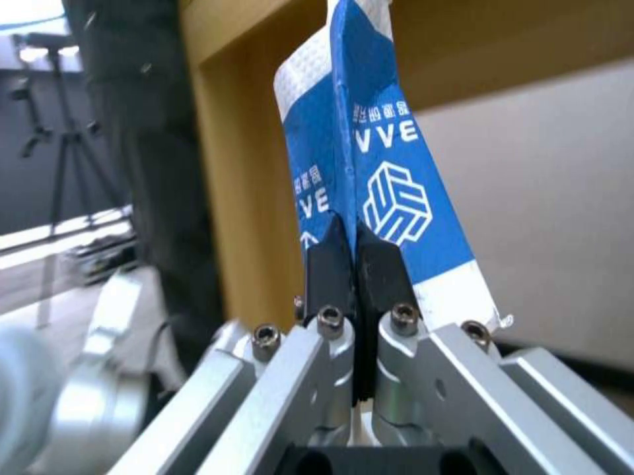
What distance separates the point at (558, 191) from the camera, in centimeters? 76.9 centimeters.
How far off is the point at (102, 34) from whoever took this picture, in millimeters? 491 millimeters.
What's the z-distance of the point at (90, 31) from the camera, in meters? 0.486 meters.
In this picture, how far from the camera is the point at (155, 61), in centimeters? 52.7 centimeters.
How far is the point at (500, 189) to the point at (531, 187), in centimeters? 7.2 centimeters.
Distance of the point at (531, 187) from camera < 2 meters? Yes.
